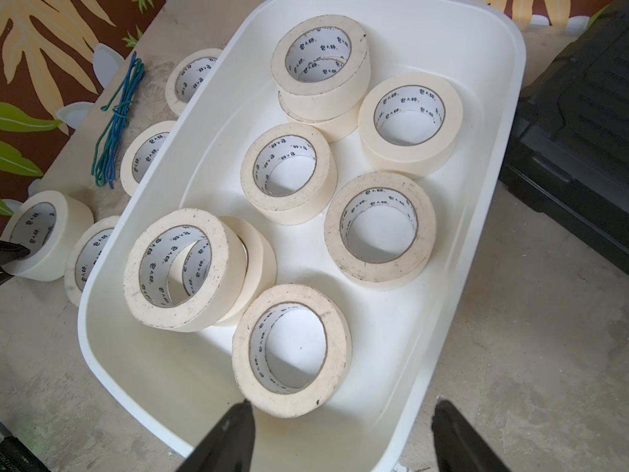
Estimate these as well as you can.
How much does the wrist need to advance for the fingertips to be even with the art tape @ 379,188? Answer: 0.246 meters.
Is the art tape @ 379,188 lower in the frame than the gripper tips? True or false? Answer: False.
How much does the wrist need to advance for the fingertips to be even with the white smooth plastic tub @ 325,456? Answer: 0.083 meters.
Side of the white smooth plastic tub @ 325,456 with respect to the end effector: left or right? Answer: Left.
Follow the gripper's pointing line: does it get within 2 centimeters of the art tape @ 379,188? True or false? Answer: False.
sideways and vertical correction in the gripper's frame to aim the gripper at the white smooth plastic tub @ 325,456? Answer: Left: 0.013 meters / down: 0.161 meters.
